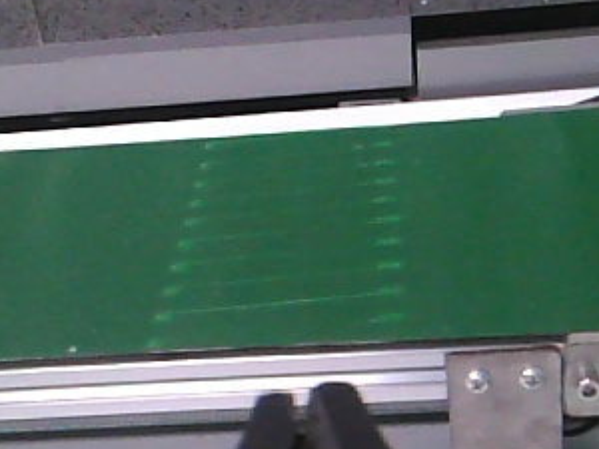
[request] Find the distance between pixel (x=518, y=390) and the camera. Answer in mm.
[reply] 294 millimeters
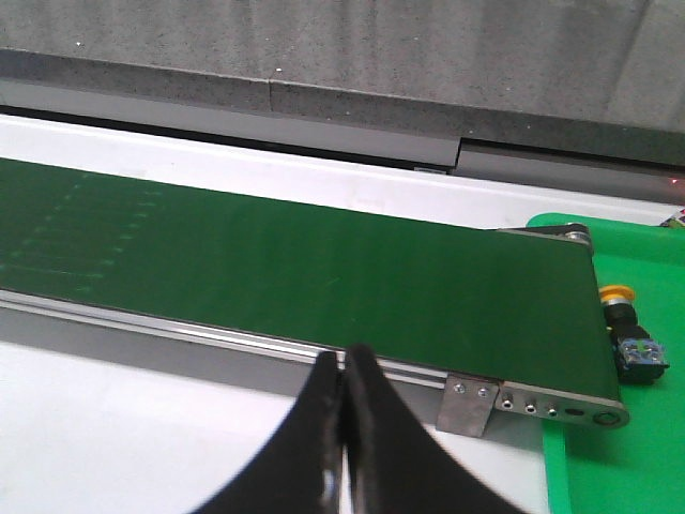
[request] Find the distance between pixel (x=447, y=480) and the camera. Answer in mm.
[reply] 66 millimeters
